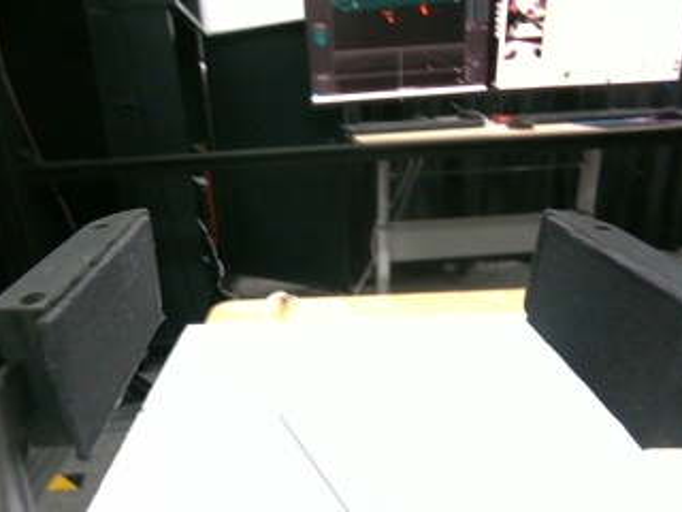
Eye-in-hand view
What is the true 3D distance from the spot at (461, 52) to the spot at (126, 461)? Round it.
1.6 m

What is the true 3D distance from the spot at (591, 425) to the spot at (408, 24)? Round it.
1.5 m

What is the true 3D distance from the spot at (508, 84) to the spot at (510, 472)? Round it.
1.6 m

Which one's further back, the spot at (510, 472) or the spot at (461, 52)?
The spot at (461, 52)

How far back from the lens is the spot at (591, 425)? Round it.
0.3 m

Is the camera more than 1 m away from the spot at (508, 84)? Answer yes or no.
Yes

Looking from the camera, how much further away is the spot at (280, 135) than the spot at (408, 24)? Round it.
0.3 m

